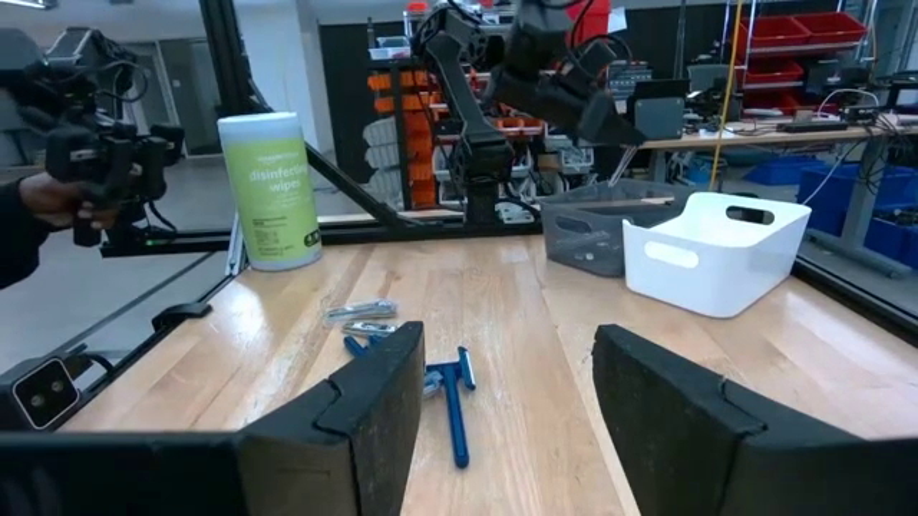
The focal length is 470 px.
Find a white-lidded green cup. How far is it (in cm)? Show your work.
Position in the image: (270, 171)
Edges: (257, 114), (288, 268)
Apparent size = sqrt((288 - 257)**2 + (268 - 114)**2) = 157 px
Actual size ~ 21.0 cm
Depth = focal length * actual size / apparent size = 470 * 21.0 / 157 = 62.9 cm
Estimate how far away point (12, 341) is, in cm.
217.9
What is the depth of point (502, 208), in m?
0.80
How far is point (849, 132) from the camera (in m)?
2.19
